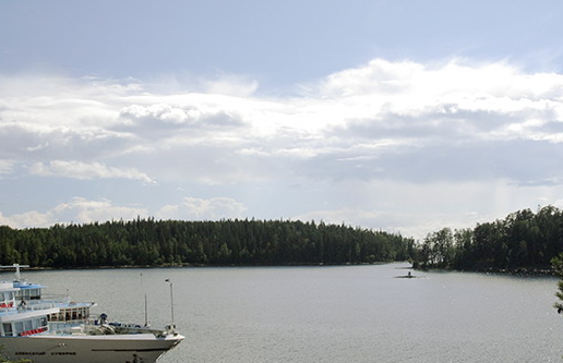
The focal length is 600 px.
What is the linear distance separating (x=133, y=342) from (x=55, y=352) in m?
5.95

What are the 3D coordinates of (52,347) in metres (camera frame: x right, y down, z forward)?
(-16.30, 11.82, 41.95)

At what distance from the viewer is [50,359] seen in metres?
41.9

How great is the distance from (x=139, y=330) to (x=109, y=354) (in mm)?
4650

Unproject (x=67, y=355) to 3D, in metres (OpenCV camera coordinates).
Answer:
(-15.29, 12.44, 41.96)

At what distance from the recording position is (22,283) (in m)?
51.7

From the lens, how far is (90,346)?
4158cm

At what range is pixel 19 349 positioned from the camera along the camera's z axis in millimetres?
41926

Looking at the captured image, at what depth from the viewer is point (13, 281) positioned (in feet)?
171

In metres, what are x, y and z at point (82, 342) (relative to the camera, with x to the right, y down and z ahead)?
(-14.10, 11.42, 41.69)

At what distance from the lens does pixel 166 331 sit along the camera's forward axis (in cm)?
4252

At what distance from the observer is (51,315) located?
53568 millimetres

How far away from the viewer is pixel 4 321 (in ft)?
140

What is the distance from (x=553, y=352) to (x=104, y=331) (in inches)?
1531

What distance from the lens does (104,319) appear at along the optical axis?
5456 centimetres
